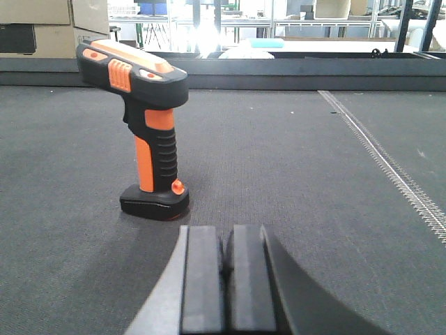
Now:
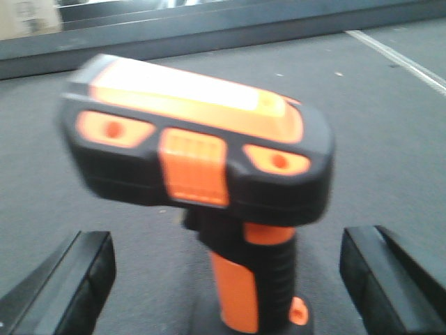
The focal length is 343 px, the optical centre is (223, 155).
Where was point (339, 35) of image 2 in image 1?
[310, 92]
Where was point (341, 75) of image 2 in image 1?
[293, 113]
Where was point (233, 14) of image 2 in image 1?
[232, 65]
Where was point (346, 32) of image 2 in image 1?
[318, 91]
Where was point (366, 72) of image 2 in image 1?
[312, 114]
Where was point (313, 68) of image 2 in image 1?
[278, 108]
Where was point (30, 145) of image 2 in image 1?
[66, 122]
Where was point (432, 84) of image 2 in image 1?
[352, 126]
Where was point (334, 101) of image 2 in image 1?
[277, 126]
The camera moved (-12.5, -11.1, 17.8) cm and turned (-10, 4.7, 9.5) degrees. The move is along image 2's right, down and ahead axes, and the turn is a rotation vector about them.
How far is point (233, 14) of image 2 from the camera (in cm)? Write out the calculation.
Match in image 1: (232, 65)
Lens distortion: small
Without the rotation = (232, 65) rotated by (10, -4.7, -9.5) degrees = (182, -1)
Disparity in x = 182 - 233 = -51 px
Pixels from centre = 182 - 223 = -41 px
Depth = (focal length × move right - pixels from centre × move ahead) / disparity = (343 × (-12.5) - (-41) × 17.8) / (-51) = (-4287.5 - (-729.8)) / (-51) = -3557.7 / (-51) = 69.8 cm
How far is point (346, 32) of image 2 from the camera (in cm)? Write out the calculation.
Match in image 1: (318, 91)
Lens distortion: small
Without the rotation = (318, 91) rotated by (10, -4.7, -9.5) degrees = (275, 15)
Disparity in x = 275 - 346 = -71 px
Pixels from centre = 275 - 223 = 52 px
Depth = (focal length × move right - pixels from centre × move ahead) / disparity = (343 × (-12.5) - 52 × 17.8) / (-71) = (-4287.5 - 925.6) / (-71) = -5213.1 / (-71) = 73.4 cm
